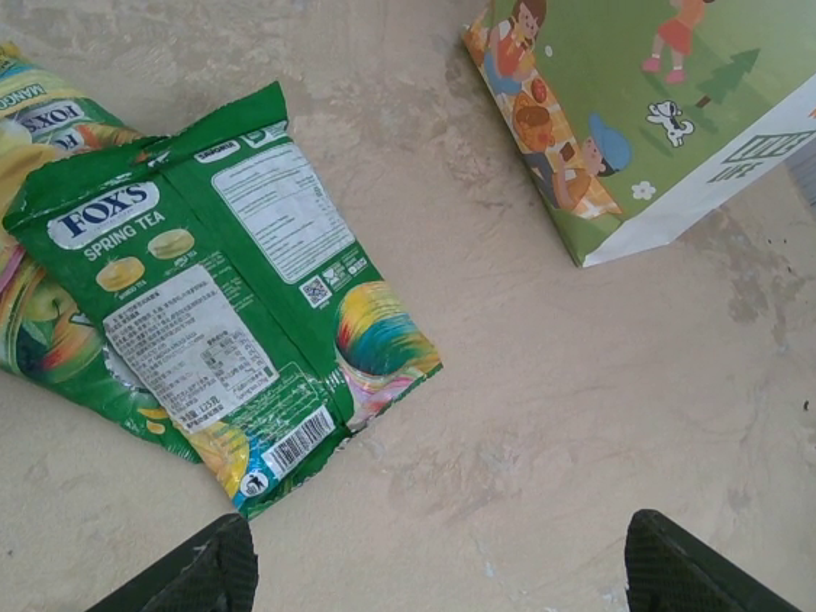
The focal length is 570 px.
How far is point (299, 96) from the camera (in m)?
0.345
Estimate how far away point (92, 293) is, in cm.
22.3
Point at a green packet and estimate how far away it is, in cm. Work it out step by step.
Pixel: (200, 242)
Edges: (132, 143), (363, 424)
Size in the image = √((363 - 132)² + (424 - 143)²) = 364 px
True size ≈ 16.1 cm
Depth = focal length · true size / size in the image = 570 · 16.1 / 364 = 25.2 cm
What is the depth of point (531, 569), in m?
0.308
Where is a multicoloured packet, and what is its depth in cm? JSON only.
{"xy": [34, 122], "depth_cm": 24.0}
